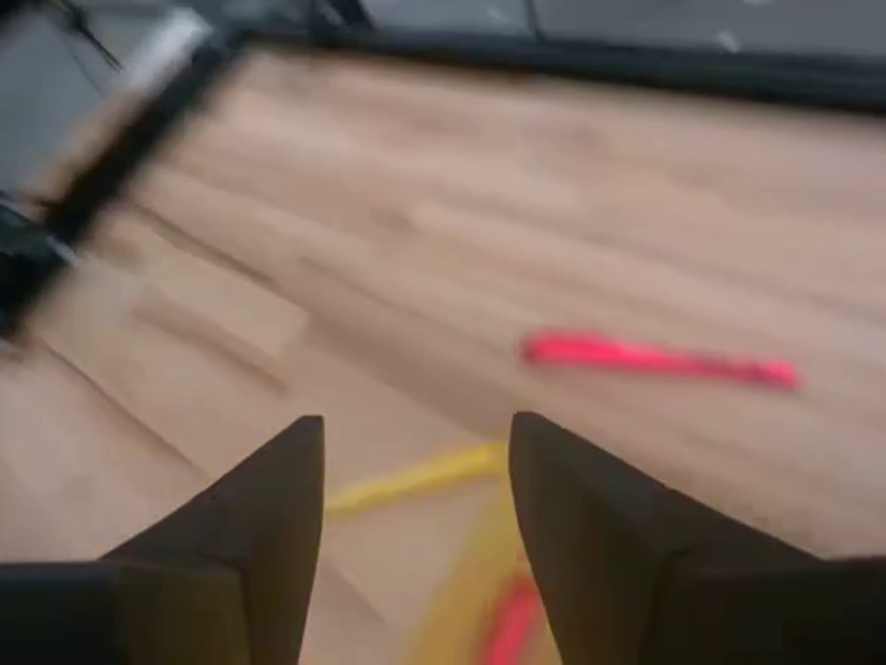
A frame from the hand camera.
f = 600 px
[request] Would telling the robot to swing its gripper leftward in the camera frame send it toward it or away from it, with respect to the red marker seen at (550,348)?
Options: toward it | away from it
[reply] away from it
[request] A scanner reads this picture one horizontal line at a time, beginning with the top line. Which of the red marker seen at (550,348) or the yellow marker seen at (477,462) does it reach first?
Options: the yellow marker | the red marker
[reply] the red marker
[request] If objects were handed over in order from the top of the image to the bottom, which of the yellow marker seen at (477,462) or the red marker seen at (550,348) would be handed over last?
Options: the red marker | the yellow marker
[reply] the yellow marker
